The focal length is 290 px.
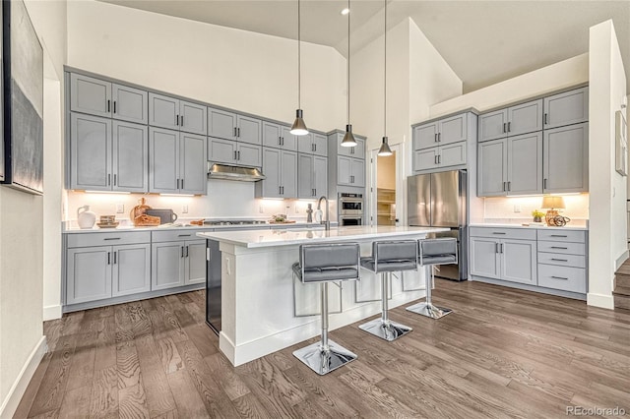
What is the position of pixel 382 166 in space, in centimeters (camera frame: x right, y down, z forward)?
(136, -86, 594)

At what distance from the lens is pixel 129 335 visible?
102 inches

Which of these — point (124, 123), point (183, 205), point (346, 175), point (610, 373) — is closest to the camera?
point (610, 373)

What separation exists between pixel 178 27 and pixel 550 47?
6.00m

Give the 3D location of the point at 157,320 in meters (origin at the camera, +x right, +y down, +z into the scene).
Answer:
(-1.60, 1.12, 2.97)

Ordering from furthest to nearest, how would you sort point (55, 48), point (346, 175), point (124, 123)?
point (346, 175) → point (124, 123) → point (55, 48)

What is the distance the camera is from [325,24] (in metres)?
5.43

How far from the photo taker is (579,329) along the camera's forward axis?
272cm

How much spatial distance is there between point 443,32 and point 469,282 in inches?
174

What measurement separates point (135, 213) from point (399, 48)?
5191 mm

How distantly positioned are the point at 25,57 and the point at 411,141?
5026mm

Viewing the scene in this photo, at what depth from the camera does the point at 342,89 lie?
6.65 m

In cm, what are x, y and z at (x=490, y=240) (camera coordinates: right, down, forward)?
(264, 47, 442)

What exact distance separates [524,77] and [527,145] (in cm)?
128

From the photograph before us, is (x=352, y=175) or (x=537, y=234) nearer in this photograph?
(x=537, y=234)

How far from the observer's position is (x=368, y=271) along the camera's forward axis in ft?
10.2

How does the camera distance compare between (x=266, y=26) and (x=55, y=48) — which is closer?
(x=55, y=48)

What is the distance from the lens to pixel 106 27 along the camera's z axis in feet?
13.1

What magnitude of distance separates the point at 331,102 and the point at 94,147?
14.9 feet

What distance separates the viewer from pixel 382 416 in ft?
5.20

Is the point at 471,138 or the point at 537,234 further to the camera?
the point at 471,138

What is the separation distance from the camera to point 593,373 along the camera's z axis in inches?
78.0

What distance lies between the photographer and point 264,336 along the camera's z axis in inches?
88.9
